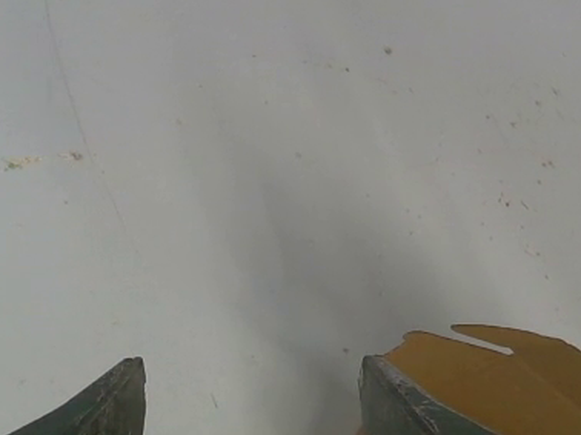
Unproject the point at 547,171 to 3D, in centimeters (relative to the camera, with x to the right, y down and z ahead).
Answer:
(24.8, -4.3, 60.1)

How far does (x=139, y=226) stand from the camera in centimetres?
41.6

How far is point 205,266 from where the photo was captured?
1.376ft

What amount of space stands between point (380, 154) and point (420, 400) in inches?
17.23

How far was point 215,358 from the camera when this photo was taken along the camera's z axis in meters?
0.389

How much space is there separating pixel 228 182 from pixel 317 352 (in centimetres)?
14.5

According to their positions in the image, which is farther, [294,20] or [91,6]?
[294,20]

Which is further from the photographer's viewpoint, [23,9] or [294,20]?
[294,20]

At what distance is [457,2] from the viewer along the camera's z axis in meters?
0.682

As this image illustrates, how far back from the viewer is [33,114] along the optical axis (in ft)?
1.405

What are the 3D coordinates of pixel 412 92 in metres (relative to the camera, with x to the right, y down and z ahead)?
(0.113, -0.115, 0.585)

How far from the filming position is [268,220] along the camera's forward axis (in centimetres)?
45.7

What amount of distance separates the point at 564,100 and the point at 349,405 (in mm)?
438

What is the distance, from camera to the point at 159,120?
18.32 inches

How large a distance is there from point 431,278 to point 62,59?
0.334 m

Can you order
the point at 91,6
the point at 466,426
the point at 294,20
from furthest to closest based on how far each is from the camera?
the point at 294,20 > the point at 91,6 > the point at 466,426

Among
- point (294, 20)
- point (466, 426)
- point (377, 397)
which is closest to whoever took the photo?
point (466, 426)

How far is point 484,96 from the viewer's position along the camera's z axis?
2.040 ft

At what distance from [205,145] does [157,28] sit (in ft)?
0.383

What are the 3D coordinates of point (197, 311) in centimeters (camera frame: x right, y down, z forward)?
(-6.3, 6.4, 40.1)

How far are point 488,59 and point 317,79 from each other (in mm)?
211

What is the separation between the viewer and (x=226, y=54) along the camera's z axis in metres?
0.523

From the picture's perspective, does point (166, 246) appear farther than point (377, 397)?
Yes
